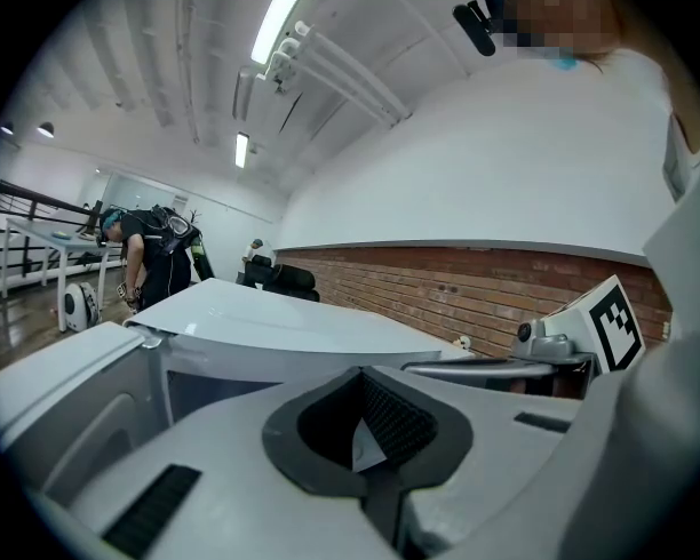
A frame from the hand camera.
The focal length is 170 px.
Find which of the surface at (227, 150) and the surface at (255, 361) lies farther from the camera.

The surface at (227, 150)

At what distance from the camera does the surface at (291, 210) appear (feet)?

12.1 ft

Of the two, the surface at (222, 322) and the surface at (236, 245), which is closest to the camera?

The surface at (222, 322)

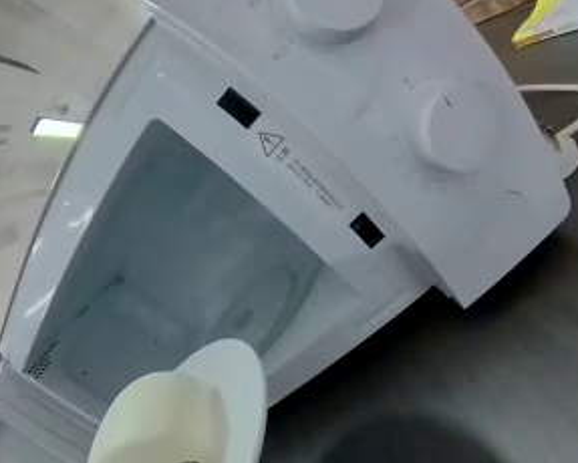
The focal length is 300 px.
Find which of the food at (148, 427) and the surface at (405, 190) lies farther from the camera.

The surface at (405, 190)

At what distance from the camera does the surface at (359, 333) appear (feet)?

0.7 ft

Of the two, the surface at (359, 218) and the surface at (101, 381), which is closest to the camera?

The surface at (359, 218)

